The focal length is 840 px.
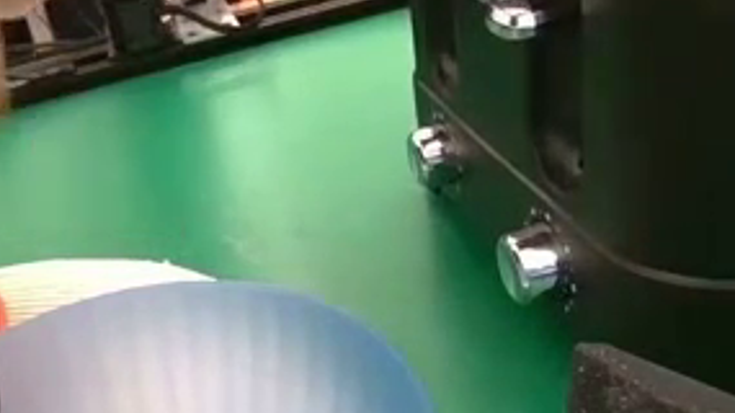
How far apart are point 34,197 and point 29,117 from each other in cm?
17.9

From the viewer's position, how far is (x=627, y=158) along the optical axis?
0.853 feet

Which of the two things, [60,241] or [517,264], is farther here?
[60,241]

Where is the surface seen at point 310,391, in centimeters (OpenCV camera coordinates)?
(-1.8, 5.7, 25.7)

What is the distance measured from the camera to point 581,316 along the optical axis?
11.91 inches

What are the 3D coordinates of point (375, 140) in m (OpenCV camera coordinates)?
(0.002, -0.040, 0.517)

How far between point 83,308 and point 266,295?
0.205ft

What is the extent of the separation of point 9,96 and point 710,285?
60.0 cm

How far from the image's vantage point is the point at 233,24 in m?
0.733

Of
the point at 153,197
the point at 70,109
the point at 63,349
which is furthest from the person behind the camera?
the point at 70,109

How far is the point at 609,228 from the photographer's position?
0.902ft

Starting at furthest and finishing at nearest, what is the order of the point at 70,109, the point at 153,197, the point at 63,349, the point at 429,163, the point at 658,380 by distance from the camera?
the point at 70,109 → the point at 153,197 → the point at 429,163 → the point at 63,349 → the point at 658,380

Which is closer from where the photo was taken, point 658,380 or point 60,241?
point 658,380

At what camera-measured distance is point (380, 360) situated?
0.232 metres

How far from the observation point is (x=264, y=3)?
0.758m

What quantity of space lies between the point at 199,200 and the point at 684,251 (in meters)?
0.289

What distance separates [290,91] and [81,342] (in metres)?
0.379

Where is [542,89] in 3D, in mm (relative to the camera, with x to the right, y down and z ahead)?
(57, -39, 297)

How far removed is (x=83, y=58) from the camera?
2.339ft

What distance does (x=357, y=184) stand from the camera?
46.9cm

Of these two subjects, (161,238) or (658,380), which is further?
(161,238)

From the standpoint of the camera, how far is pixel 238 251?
16.62 inches

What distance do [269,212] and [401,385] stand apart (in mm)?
246
